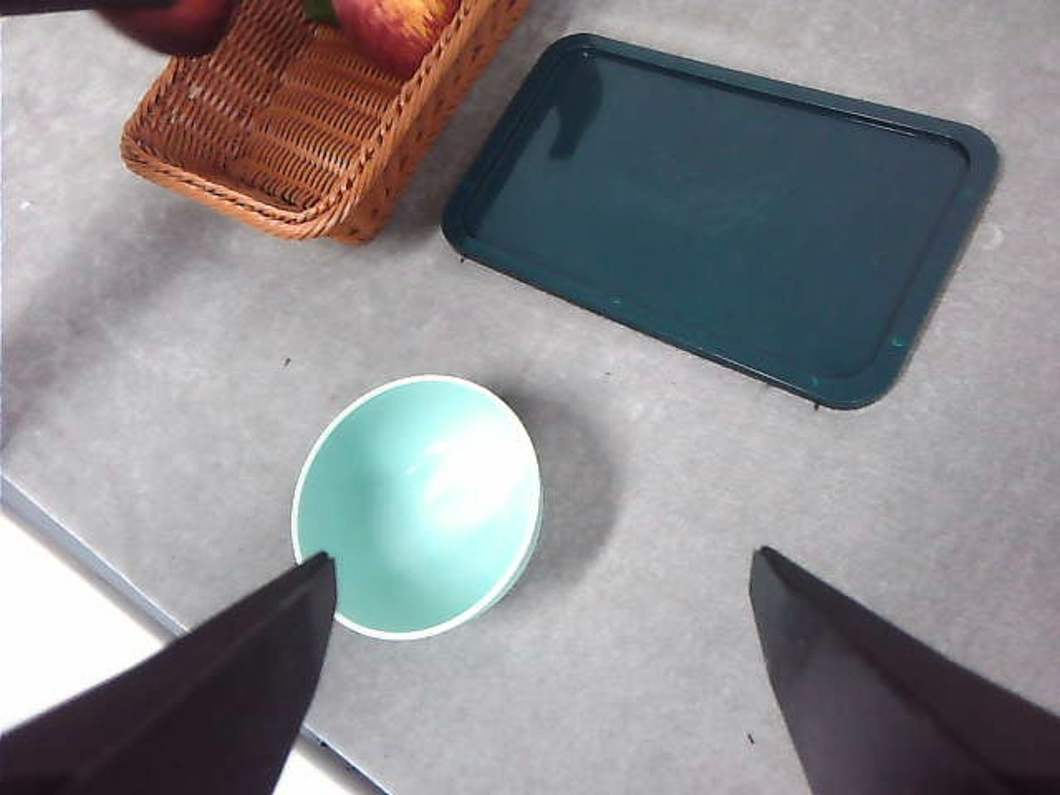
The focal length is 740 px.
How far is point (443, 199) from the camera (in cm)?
46.2
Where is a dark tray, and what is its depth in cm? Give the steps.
Location: (721, 214)
Edges: (506, 107), (945, 286)
Span in pixels = sqrt((945 - 506)^2 + (286 - 107)^2) = 474 px
True span ≈ 27.1 cm
Distance = focal length * true span / span in pixels = 740 * 27.1 / 474 = 42.3 cm
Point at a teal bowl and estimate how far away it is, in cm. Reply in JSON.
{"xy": [418, 505], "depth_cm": 39.1}
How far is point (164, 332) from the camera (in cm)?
48.6
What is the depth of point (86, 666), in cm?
41.2
